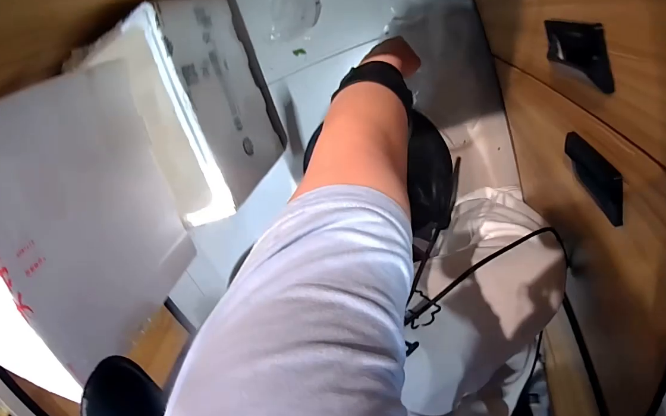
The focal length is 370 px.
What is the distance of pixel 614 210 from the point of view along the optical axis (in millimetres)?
235

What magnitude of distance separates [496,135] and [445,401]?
0.67 meters

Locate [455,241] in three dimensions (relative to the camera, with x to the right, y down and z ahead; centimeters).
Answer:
(17.6, 4.8, 50.6)

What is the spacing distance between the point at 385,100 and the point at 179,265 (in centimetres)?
53.8

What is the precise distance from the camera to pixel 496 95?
2.344 ft

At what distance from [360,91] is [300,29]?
1.800 feet

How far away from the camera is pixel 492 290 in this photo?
0.34 m

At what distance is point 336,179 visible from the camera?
23.5 centimetres

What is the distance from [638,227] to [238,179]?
67.1cm

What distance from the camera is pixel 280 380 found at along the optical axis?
12.1cm

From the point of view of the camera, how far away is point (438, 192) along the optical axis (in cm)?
88.1

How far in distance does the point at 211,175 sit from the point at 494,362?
0.57 m

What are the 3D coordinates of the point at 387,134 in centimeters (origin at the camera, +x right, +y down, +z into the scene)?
(4.1, -5.8, 28.0)

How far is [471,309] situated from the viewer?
33.7 centimetres

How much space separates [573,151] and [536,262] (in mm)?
130

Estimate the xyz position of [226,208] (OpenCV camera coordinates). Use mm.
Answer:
(-208, -1, 689)

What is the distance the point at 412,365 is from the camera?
0.32m

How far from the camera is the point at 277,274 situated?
175 millimetres
